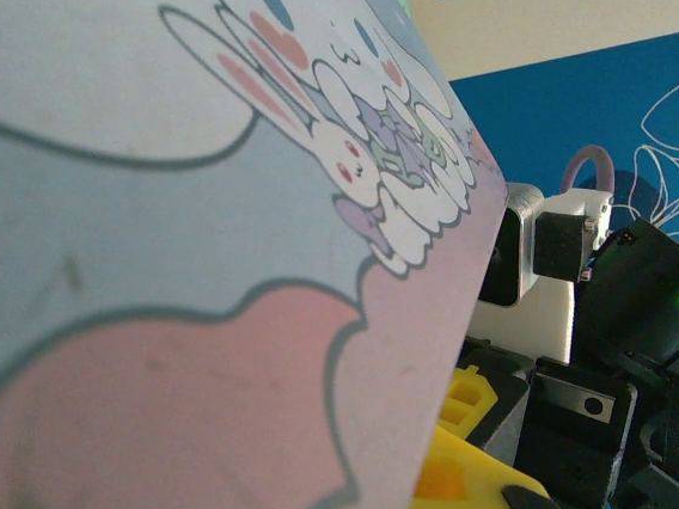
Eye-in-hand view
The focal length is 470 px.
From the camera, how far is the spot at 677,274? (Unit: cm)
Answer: Looks like 20.6 cm.
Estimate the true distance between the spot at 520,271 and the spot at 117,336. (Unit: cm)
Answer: approx 15.0 cm
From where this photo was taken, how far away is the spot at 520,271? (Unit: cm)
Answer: I'd estimate 16.7 cm.
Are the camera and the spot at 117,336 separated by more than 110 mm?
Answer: no
